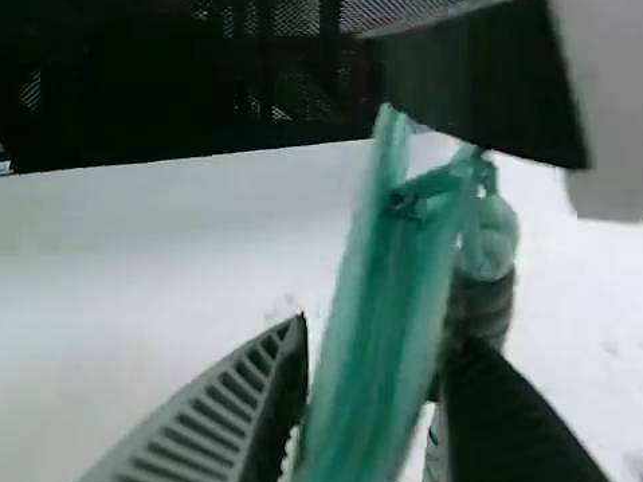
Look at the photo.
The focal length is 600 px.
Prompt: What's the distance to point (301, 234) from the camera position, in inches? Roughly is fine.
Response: I'd estimate 16 in.

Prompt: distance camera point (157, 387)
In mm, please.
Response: About 328 mm from the camera.

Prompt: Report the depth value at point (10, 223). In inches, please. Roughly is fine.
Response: Maybe 17 in.

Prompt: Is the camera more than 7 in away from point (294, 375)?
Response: no

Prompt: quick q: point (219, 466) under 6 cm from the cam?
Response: no

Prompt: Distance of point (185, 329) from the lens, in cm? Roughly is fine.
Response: Depth: 36 cm.

